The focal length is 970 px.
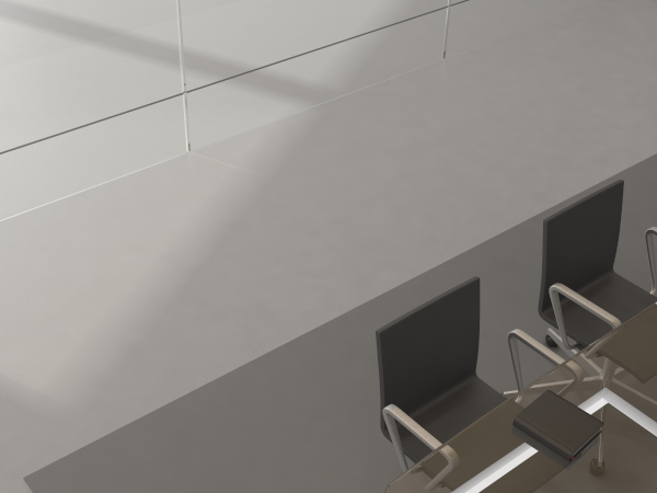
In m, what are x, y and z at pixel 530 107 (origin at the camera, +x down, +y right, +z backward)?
(-0.79, 1.16, -5.63)

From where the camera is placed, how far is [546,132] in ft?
17.7

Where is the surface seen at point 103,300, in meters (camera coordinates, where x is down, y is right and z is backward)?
(0.23, -0.96, -4.13)

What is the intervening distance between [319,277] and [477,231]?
2.75 feet

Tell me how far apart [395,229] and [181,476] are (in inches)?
68.7

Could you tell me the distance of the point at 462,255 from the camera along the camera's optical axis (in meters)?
4.45

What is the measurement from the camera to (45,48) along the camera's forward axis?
4.32 m

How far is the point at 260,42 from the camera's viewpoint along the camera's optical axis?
5093 mm

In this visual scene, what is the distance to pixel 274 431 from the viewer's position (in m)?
3.54

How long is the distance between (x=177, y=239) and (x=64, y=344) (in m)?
0.83

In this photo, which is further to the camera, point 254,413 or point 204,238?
point 204,238

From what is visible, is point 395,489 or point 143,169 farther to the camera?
point 143,169

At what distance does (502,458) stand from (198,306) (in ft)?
6.26

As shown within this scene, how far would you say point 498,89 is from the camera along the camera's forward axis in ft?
19.1

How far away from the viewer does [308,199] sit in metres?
4.80

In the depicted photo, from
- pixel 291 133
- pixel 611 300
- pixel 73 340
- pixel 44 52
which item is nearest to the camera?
pixel 611 300

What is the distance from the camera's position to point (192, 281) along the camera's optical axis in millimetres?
4256

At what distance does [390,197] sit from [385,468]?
175cm

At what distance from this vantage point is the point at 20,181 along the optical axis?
14.9ft

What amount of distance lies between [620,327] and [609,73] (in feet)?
11.2

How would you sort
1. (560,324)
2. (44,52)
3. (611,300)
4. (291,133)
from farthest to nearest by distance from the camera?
1. (291,133)
2. (44,52)
3. (611,300)
4. (560,324)

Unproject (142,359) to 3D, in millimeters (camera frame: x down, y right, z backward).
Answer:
(451, -738, -3840)

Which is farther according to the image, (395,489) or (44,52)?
(44,52)
